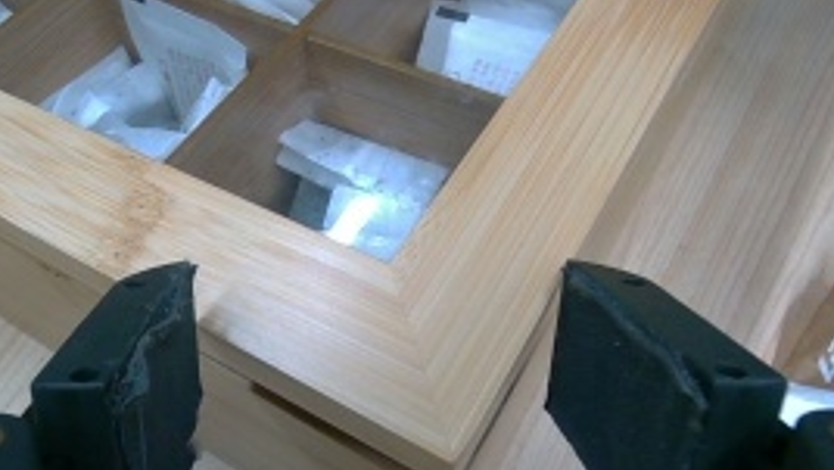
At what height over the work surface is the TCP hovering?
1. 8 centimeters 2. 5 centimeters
1
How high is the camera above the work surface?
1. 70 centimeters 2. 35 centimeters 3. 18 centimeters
3
